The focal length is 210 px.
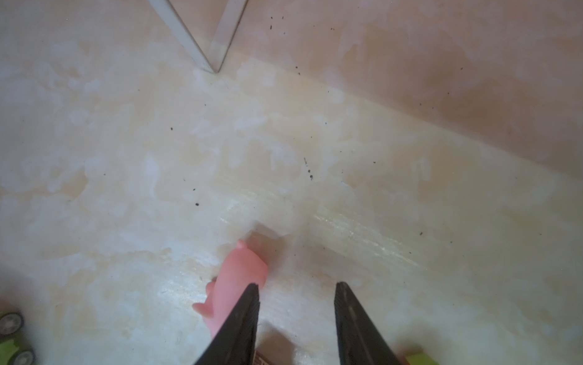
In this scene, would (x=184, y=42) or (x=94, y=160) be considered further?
(x=94, y=160)

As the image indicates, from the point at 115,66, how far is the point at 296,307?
20.0cm

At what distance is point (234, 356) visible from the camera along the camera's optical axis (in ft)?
0.205

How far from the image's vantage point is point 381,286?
0.135 meters

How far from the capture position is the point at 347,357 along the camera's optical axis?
80mm

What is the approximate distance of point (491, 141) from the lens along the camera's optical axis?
0.136 metres

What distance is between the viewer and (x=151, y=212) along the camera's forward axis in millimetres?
144

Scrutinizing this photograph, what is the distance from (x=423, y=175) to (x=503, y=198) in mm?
53

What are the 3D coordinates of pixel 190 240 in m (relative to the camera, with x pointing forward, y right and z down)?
(0.142, -0.067, 0.036)

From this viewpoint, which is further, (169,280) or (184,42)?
(169,280)

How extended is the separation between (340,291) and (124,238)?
14.4cm

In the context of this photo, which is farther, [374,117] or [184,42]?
[374,117]

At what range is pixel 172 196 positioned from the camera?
14.3 cm

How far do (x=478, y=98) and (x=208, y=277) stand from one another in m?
0.213

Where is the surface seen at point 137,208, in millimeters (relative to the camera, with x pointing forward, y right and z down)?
(144, -104, 16)

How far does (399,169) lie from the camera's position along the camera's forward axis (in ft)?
0.452

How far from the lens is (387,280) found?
0.135m

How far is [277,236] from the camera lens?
13.9 cm

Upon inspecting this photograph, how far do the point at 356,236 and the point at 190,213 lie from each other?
111mm

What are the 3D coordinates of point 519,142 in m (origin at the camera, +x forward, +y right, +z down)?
(0.135, 0.152, -0.025)

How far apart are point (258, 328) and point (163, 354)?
0.063 m
